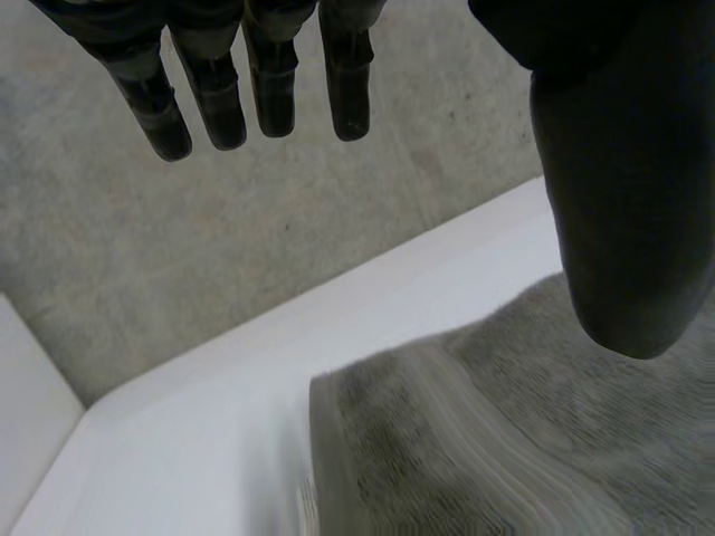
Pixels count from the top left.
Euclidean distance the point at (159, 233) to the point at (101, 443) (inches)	10.6
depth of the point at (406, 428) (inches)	9.6
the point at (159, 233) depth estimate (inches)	23.3
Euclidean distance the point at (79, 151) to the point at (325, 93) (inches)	13.0
